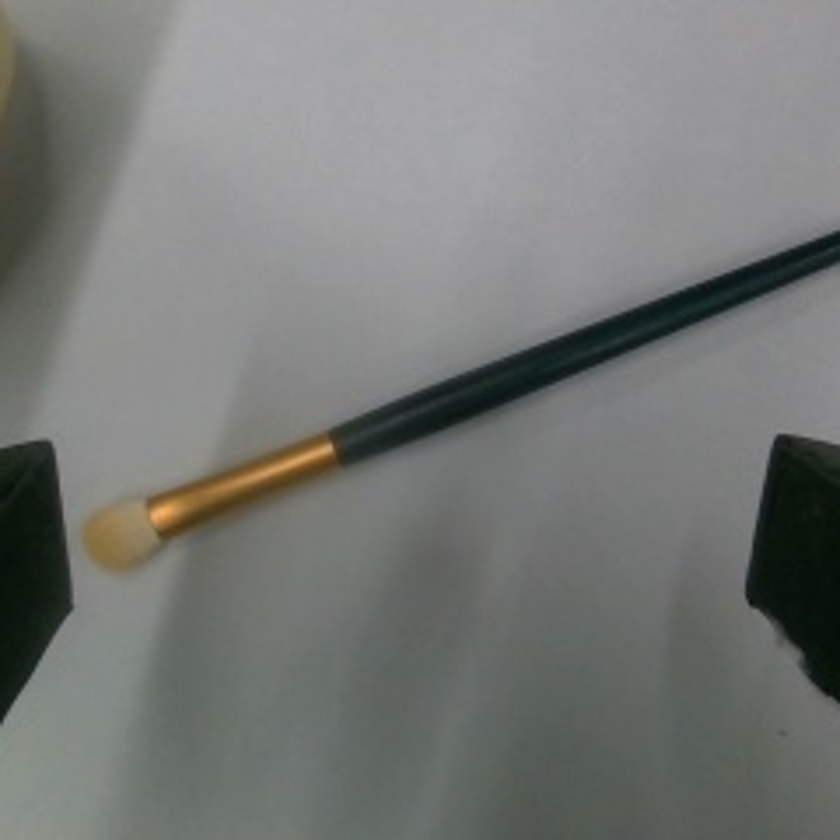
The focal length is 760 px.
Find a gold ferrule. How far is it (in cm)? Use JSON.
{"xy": [292, 463], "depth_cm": 13.7}
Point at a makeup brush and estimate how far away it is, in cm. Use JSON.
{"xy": [127, 526], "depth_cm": 14.2}
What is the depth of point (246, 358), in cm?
14.4
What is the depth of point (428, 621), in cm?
13.9
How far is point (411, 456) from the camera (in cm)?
14.1
